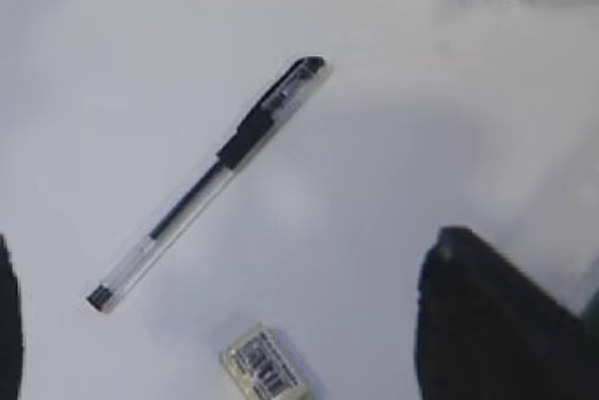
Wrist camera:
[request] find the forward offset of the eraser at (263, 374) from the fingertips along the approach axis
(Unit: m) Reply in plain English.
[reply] The eraser at (263, 374) lies ahead of the gripper tips, along the gripper axis, by 0.156 meters.
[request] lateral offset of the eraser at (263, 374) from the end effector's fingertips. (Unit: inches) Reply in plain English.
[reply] The lateral move that lines the hand up with the eraser at (263, 374) is 0.8 inches to the right.
